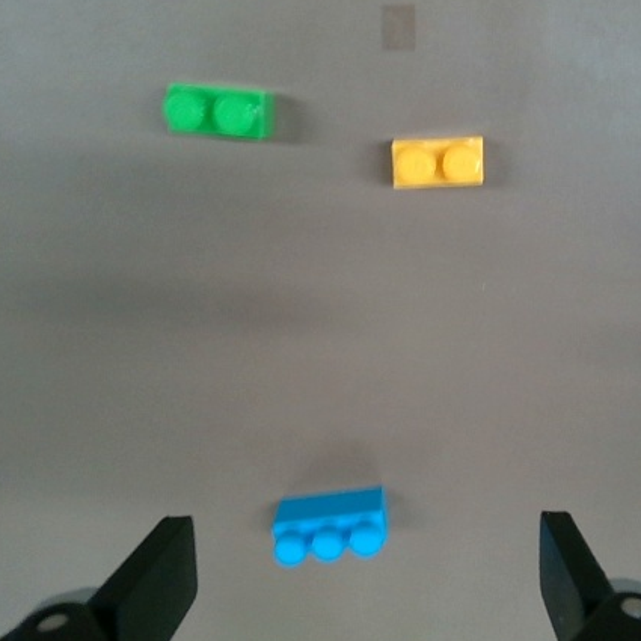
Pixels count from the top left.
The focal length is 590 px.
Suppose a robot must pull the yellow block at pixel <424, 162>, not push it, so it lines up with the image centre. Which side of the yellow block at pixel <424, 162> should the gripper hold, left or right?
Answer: left
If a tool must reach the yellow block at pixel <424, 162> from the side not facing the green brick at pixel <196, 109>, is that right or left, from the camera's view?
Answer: right
